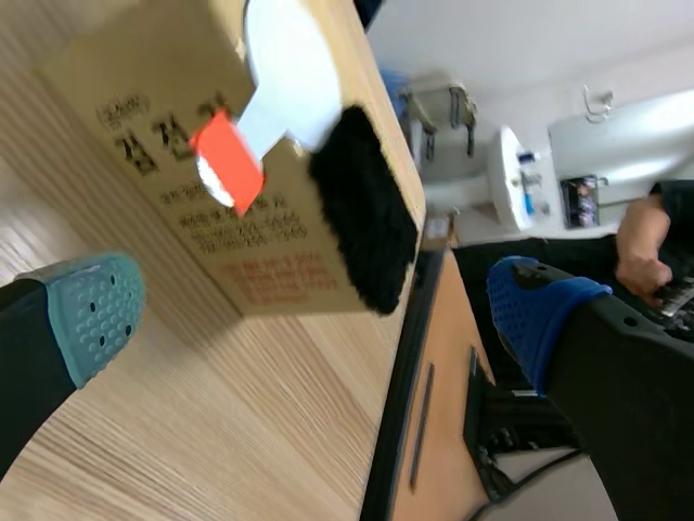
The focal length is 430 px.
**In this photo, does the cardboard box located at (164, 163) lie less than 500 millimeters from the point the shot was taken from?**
yes

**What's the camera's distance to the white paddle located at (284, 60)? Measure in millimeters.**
Roughly 179 millimeters.

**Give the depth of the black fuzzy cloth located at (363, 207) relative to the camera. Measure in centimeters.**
I'd say 21 centimeters.

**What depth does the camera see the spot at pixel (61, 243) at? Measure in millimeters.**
The camera is 196 millimeters from the spot at pixel (61, 243).

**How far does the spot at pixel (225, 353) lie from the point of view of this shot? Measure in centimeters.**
Estimated at 28 centimeters.

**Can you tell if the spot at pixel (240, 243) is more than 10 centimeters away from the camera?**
yes

